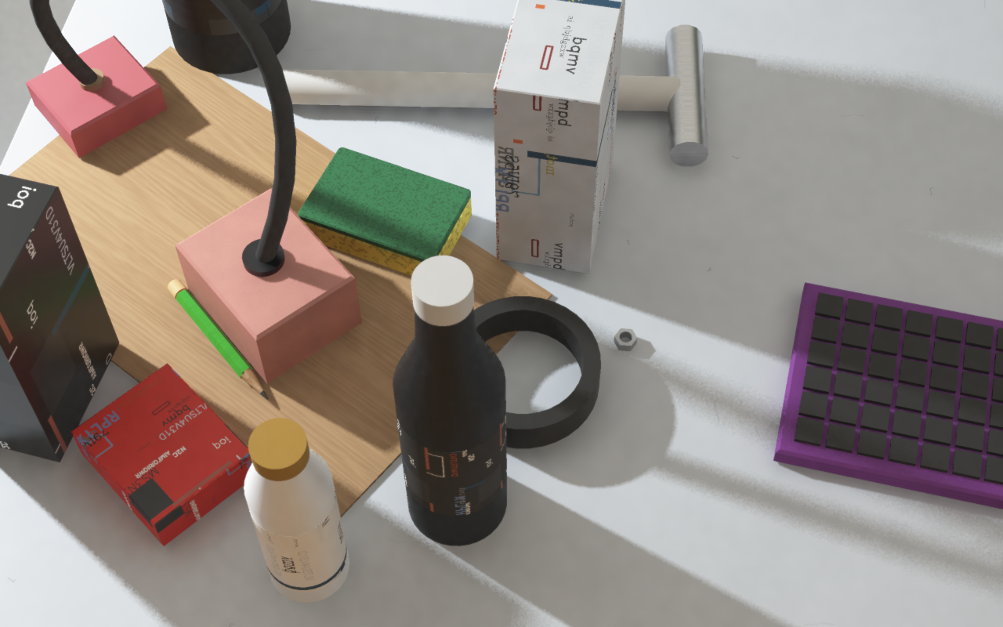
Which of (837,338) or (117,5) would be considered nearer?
(837,338)

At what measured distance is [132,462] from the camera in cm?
92.3

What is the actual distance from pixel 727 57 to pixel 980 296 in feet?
0.853

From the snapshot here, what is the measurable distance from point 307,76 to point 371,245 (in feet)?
0.509

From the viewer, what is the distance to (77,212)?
3.491ft

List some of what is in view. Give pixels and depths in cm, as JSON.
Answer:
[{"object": "pencil", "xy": [215, 335], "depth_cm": 99.6}, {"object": "hammer", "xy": [478, 92], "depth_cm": 109.7}]

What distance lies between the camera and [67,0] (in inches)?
97.15

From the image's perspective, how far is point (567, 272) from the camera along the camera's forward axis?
1036 mm

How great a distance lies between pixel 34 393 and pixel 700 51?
0.521 meters

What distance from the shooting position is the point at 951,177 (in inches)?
42.44

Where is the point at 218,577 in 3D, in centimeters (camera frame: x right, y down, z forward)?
(-16.6, 15.5, 91.6)

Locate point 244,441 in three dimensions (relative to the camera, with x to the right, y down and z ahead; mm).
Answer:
(-159, 79, 963)

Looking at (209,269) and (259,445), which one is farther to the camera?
(209,269)

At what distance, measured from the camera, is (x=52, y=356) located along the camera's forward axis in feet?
2.993

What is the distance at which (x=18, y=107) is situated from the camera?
2.343m

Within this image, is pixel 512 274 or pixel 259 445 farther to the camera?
pixel 512 274

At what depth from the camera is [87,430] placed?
935 millimetres

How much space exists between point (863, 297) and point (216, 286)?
0.412 metres
